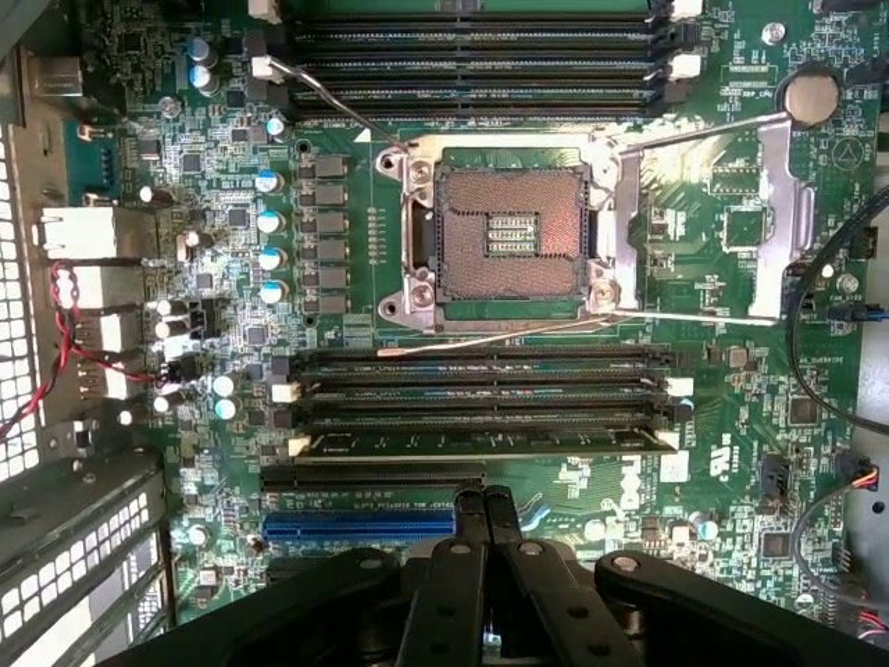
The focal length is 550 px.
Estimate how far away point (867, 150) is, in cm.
20.8
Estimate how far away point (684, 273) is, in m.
0.214
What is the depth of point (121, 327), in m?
0.203
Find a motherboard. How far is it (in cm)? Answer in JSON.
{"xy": [520, 288], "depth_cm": 21.3}
